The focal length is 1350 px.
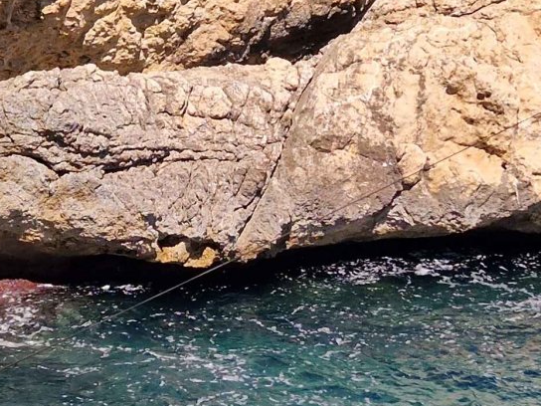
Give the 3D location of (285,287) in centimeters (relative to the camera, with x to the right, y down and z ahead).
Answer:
(19, 107, 1713)

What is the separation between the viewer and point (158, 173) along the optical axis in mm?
16419

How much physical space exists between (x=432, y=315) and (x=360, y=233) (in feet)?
5.69

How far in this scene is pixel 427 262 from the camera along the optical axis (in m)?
17.8

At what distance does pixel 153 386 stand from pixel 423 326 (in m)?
3.46

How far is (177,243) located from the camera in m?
16.6

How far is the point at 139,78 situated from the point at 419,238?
442cm

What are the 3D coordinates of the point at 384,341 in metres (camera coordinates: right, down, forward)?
(1.30, 1.60, 15.56)

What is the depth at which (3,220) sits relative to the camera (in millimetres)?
16039

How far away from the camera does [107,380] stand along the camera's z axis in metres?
14.5

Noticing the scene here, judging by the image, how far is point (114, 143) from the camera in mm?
16220

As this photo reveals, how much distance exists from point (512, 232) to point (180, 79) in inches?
201

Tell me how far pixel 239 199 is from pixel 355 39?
10.1 feet

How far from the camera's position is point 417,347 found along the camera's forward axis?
607 inches

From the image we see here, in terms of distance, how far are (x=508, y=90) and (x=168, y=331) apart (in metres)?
5.41

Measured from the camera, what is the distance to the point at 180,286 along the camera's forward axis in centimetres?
1670

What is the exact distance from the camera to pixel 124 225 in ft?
52.9

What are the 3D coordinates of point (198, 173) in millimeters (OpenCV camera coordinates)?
(-886, -357, 16573)
